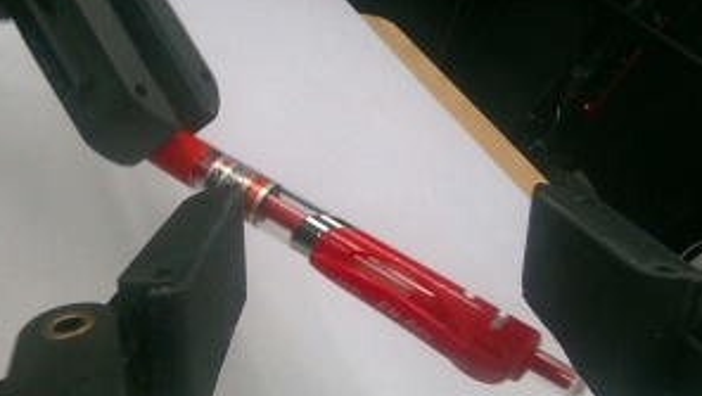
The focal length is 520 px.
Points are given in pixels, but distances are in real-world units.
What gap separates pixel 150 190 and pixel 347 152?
16.3 cm

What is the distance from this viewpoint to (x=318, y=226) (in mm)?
112

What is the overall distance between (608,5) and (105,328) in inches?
49.67

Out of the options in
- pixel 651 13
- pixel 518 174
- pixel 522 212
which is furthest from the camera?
pixel 651 13

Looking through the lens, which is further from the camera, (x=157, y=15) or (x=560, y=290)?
(x=157, y=15)

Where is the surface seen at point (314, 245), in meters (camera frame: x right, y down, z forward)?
(-0.008, 0.010, 0.111)

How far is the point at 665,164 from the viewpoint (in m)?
1.717

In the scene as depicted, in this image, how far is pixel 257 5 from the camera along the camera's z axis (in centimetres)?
53.4

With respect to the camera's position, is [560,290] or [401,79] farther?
[401,79]

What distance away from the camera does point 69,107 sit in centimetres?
11.7

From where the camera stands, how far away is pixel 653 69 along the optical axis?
181.6 cm

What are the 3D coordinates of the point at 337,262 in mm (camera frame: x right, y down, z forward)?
(-3, 13, 109)

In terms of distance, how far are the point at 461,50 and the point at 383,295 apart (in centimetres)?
146.1

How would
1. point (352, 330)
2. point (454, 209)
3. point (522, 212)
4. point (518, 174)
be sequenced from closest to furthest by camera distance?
point (352, 330) → point (454, 209) → point (522, 212) → point (518, 174)

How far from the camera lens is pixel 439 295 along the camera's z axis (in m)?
0.104

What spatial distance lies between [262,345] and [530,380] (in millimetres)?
164

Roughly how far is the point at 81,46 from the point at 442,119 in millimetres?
440

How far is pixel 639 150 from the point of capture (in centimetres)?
181.5

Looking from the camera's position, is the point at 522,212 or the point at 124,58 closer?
the point at 124,58

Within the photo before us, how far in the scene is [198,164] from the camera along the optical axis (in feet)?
0.402

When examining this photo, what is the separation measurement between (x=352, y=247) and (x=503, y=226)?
0.338m

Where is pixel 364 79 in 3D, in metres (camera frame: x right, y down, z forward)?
(0.012, -0.118, 0.512)

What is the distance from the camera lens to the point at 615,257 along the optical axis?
3.02 inches
